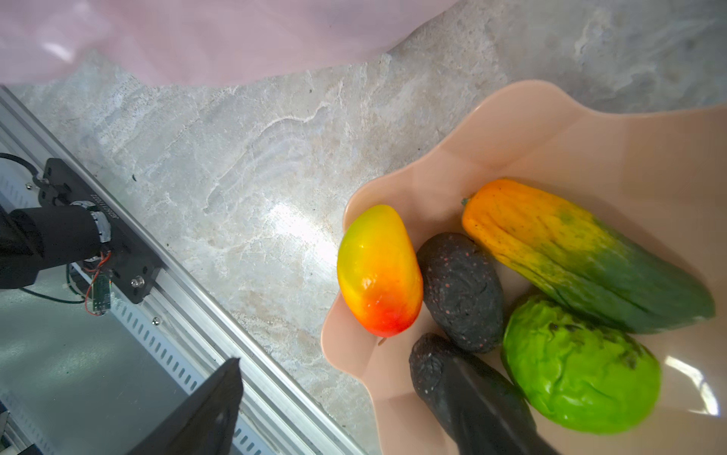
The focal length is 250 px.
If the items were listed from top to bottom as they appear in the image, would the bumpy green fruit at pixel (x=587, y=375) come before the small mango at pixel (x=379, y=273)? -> no
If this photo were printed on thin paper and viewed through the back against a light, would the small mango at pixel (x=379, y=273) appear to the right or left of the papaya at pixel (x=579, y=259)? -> right
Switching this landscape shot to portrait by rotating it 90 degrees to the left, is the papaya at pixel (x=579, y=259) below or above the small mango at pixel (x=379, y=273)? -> above
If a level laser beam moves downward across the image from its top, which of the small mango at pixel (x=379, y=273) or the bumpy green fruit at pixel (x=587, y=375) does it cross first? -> the small mango
